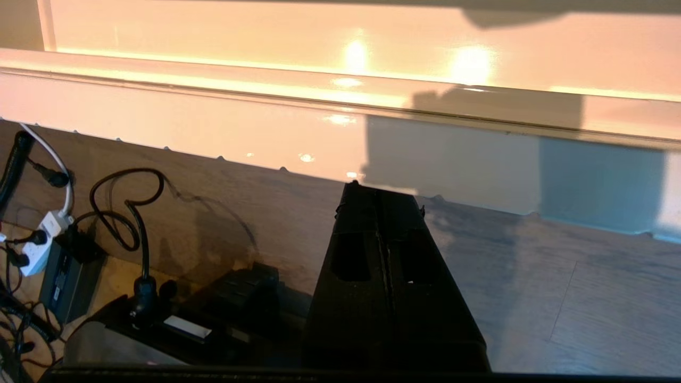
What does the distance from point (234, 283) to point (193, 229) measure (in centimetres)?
19.3

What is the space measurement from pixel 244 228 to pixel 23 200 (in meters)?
0.656

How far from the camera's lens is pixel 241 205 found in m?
0.632

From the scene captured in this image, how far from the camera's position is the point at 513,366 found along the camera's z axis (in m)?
0.541

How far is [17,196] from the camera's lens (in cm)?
86.1

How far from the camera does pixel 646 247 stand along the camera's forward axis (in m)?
0.431

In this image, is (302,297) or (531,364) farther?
(302,297)

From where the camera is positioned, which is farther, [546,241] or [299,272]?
[299,272]

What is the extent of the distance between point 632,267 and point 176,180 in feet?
2.457

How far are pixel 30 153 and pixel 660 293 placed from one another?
1.223 meters

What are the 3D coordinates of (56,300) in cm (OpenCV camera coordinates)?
(-66.9, 25.1, 79.4)

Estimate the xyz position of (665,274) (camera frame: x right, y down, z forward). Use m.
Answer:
(0.409, 0.103, 0.430)

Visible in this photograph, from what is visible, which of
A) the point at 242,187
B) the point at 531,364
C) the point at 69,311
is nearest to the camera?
the point at 531,364

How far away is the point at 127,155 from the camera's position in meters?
0.700

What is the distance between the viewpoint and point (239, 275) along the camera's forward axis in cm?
57.6

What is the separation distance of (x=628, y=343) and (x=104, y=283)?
1.015 metres

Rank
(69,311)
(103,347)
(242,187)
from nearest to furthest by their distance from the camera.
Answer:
(103,347) → (242,187) → (69,311)

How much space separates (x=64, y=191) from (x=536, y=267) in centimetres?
97.1

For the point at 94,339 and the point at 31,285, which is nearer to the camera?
the point at 94,339

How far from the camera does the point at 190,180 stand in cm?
66.0

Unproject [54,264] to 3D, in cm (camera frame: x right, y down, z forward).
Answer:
(-65.3, 16.1, 76.9)

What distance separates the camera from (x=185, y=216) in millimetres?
684

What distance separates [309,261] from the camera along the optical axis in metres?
0.610
